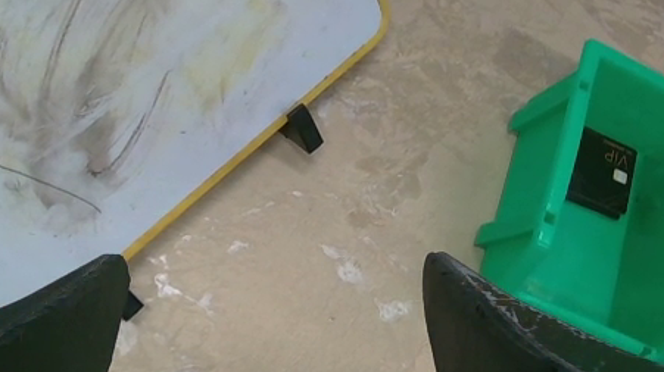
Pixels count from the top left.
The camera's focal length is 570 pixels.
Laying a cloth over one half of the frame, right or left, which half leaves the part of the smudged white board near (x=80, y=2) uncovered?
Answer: Right.
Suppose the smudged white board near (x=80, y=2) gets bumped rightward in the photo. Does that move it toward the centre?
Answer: Yes.
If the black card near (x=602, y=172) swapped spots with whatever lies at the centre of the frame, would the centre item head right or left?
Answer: Right.
